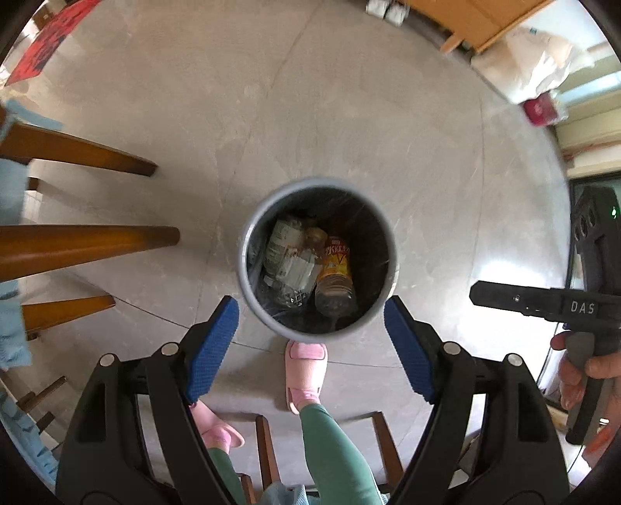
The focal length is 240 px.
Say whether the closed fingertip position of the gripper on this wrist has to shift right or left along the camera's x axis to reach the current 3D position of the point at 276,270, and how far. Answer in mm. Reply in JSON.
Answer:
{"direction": "left", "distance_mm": 61}

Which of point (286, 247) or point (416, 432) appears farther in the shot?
point (416, 432)

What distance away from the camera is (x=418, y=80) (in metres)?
0.644

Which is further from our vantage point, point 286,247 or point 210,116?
point 210,116

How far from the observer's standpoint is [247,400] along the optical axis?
0.532m

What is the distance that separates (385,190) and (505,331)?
0.829m

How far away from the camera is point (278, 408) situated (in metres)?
0.547

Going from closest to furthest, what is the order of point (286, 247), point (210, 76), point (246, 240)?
point (246, 240), point (286, 247), point (210, 76)

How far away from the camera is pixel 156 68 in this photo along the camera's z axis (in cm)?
47.8

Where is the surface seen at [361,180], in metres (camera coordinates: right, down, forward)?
(0.130, -0.162, 0.593)

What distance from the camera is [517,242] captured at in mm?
735

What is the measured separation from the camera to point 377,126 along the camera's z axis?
606 mm

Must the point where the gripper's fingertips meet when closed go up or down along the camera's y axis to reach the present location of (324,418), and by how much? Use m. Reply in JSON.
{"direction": "down", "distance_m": 0.320}

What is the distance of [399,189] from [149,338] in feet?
2.571

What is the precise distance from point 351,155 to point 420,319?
501 mm

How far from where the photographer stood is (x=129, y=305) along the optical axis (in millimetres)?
477

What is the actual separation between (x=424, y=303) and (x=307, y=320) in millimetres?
437

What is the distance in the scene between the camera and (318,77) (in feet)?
1.884

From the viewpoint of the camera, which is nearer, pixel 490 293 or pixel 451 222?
pixel 490 293

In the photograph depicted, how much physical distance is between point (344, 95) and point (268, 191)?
360 millimetres

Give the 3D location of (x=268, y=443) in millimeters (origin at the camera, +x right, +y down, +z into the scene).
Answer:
(-107, 490, 430)

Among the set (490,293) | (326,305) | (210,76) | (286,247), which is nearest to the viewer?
(490,293)

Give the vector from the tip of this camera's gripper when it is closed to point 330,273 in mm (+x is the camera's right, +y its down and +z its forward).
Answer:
(32, 15, 269)

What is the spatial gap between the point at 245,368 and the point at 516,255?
1.083 m

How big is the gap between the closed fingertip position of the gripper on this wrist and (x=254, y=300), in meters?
0.197

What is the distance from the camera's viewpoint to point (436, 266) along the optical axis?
0.637 m

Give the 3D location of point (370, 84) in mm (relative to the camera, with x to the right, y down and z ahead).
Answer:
(181, -492, 606)
